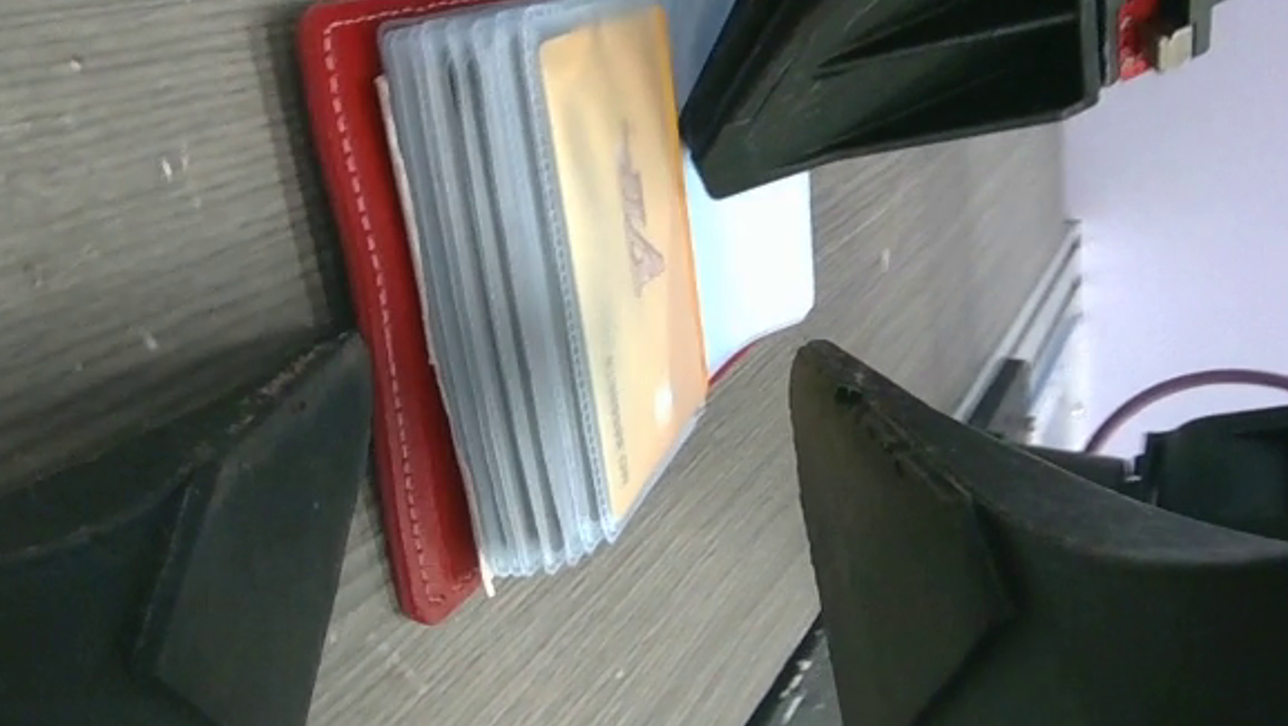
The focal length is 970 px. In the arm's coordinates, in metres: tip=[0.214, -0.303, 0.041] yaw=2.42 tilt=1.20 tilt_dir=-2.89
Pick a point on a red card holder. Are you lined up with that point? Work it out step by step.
Red card holder: pixel (420, 488)
Spot straight below the gripper: (534, 355)
Offset right in the image ≈ -0.008 m
Offset up in the image ≈ -0.021 m
Image right, in the arm's axes = (cos(yaw), sin(yaw)) = (cos(2.42), sin(2.42)) = (-0.751, 0.661)
Image up, in the arm's axes = (-sin(yaw), cos(yaw)) = (-0.661, -0.751)
Move = offset right × image right + offset up × image up = -0.008 × (-0.751, 0.661) + (-0.021) × (-0.661, -0.751) = (0.020, 0.010) m
New position = tip + move = (0.214, -0.303) + (0.020, 0.010) = (0.234, -0.293) m
Length of the move = √(0.020² + 0.010²) = 0.022 m
Lined up (within 0.02 m)? 0.022 ≥ 0.02, so no
